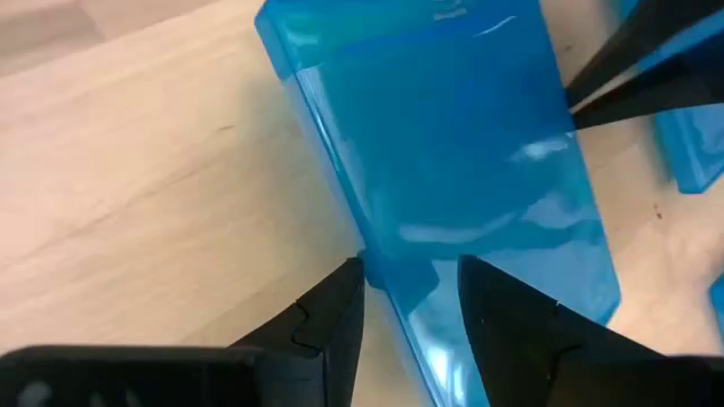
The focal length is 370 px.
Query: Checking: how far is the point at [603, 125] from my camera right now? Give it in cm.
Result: 22.0
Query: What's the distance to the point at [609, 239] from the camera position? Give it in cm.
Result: 22.3
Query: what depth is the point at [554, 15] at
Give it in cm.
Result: 20.1
